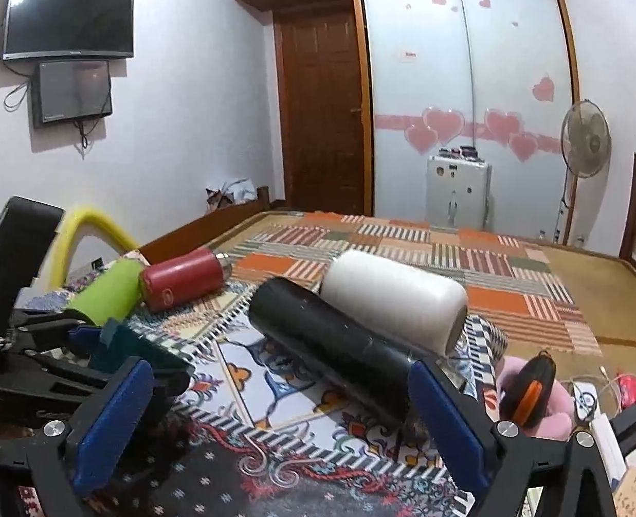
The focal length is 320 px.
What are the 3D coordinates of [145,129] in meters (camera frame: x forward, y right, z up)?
(1.440, -0.912, 0.721)

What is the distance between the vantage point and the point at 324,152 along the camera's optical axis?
2.81m

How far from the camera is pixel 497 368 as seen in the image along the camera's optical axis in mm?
429

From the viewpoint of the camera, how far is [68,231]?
1046mm

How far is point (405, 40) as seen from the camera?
1.72m

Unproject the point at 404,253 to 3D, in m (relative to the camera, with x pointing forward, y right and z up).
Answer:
(1.048, 0.294, 0.019)

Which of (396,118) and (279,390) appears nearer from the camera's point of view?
(279,390)

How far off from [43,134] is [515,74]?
8.615 feet

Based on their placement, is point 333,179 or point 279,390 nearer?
point 279,390

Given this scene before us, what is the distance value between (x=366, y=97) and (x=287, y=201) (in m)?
1.44

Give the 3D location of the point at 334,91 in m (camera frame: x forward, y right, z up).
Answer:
(2.557, 0.182, 1.480)

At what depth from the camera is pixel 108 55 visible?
101.2 centimetres

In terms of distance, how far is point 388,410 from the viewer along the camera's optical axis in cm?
19.7

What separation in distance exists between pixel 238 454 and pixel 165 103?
190.4 centimetres

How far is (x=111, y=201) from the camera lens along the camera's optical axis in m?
1.30

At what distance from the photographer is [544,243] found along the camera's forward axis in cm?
118.3

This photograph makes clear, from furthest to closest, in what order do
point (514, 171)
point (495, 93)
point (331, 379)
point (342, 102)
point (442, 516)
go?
point (342, 102) > point (514, 171) > point (495, 93) > point (331, 379) > point (442, 516)

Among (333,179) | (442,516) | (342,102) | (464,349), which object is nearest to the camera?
(442,516)

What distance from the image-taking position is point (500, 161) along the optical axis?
5.943 ft

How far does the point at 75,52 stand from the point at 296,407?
154.1 cm

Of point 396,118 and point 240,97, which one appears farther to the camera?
point 240,97

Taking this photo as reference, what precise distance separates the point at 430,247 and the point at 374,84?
4.606 feet

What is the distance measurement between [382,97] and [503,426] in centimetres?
222.4
